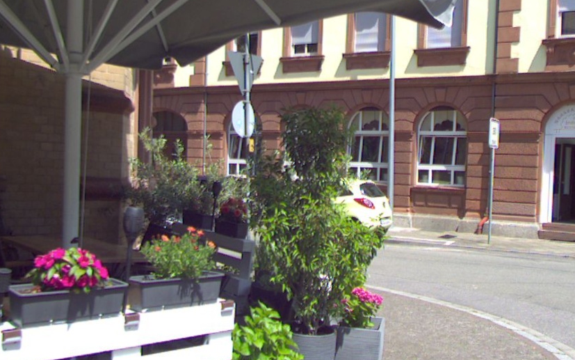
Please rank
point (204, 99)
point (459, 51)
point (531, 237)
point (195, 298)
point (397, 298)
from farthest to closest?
1. point (204, 99)
2. point (459, 51)
3. point (531, 237)
4. point (397, 298)
5. point (195, 298)

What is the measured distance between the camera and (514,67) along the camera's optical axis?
1851 cm

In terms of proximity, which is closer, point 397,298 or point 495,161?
point 397,298

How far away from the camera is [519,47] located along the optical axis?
18.5 m

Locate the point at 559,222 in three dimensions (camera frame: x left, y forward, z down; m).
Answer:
(-7.06, 18.05, 1.07)

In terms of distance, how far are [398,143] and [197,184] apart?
13.6 m

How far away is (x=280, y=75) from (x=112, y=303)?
1650cm

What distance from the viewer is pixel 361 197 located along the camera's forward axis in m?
16.9

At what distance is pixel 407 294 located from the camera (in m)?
9.28

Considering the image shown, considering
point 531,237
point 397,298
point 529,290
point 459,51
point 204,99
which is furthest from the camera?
point 204,99

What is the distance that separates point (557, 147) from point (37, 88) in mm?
16745

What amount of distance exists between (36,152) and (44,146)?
0.10m

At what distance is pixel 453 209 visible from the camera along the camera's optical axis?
1966 cm

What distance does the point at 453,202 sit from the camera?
64.6 feet

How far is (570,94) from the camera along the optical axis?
1782 cm

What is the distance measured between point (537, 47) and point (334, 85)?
6.06m

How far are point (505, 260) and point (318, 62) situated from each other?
1046 centimetres

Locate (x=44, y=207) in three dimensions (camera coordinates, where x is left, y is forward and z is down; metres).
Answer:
(2.25, 6.35, 0.25)

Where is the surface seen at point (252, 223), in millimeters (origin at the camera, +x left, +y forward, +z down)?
(204, 3979, 244)

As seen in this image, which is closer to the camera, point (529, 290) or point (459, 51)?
point (529, 290)

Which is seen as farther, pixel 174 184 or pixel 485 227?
pixel 485 227

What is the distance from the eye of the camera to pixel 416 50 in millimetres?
20101

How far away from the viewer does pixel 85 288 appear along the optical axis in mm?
4503
